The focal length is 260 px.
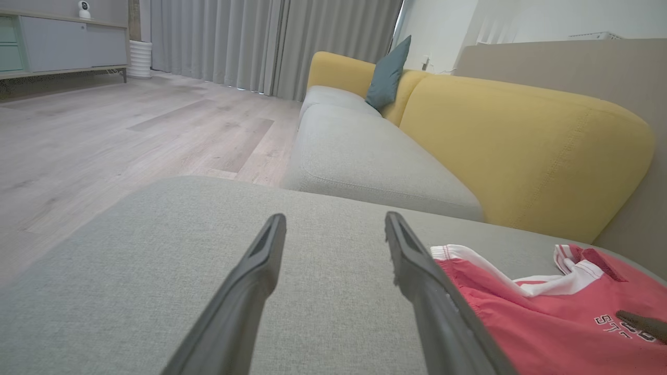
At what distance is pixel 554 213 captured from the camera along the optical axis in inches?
25.40

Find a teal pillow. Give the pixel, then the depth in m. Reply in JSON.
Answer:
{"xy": [387, 73], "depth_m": 1.811}

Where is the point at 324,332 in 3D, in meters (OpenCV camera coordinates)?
(-0.008, 0.119, 0.227)

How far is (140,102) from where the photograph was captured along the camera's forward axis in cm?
194.1

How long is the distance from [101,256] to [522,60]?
1.576 m

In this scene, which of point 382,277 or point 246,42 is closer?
point 382,277

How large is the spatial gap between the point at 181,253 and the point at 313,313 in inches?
6.19

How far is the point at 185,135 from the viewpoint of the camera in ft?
5.106

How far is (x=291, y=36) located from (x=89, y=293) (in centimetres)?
372.2

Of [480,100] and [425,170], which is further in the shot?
[480,100]

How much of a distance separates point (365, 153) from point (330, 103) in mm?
955

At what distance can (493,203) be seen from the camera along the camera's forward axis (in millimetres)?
749

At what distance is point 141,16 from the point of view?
275.4 cm

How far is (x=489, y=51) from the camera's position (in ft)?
4.535

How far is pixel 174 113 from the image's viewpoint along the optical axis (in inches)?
73.50

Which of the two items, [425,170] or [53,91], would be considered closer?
[425,170]

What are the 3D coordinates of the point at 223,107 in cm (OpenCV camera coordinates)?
(-103.0, -85.9, 237.5)

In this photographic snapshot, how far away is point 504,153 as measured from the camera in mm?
743
